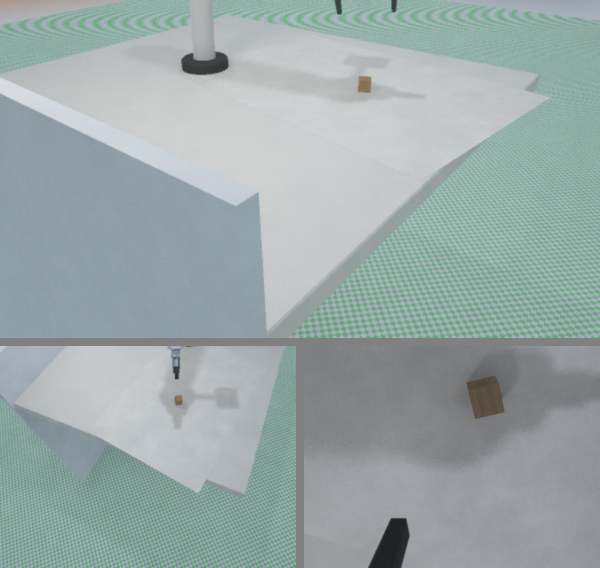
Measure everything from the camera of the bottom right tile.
<question>Tell me the distance between the camera and the block near (485, 397). Measure in centimetres.</question>
<answer>20.9 cm</answer>
<question>Tell me the distance between the camera and pixel (498, 506). Measure in centimetres.</question>
<answer>28.1 cm</answer>
<question>Tell me the distance between the camera and pixel (465, 433). Measure in centimetres.</question>
<answer>24.5 cm</answer>
<question>Tell me the distance between the camera and pixel (403, 380). Measure in centimetres.</question>
<answer>22.5 cm</answer>
<question>Tell me the distance between the camera and pixel (543, 463). Measure in centimetres.</question>
<answer>25.9 cm</answer>
